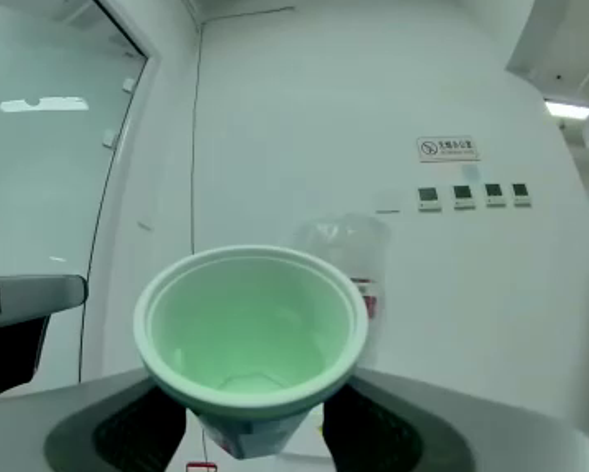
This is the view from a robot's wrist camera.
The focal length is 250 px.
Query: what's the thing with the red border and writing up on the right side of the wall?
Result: a no smoking sign
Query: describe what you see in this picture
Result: a gripper is holding an empty-looking pale green cup in front of a white wall with a sign and a row of four small control panels on it.
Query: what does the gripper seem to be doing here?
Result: it seems to be holding up an open cup between its fingers.
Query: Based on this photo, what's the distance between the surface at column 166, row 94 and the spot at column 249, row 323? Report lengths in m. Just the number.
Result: 1.537
